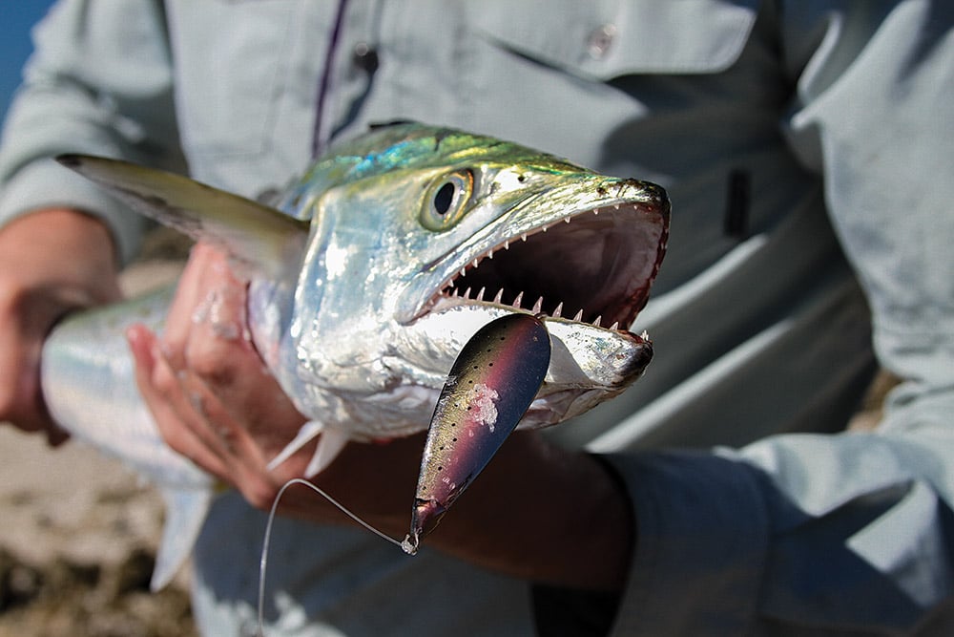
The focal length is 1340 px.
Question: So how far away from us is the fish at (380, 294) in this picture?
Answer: 65.7 centimetres

